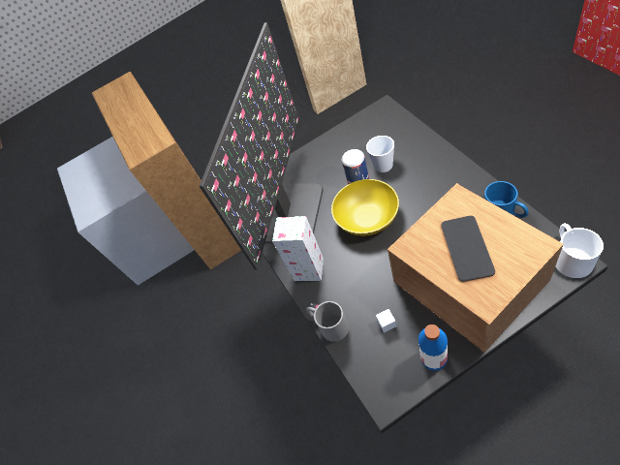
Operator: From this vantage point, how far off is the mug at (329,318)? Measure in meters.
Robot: 1.21
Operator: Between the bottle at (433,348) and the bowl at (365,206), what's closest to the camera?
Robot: bottle
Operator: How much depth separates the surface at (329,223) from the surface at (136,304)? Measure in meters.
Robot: 0.87
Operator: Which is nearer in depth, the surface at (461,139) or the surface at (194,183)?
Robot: surface at (194,183)
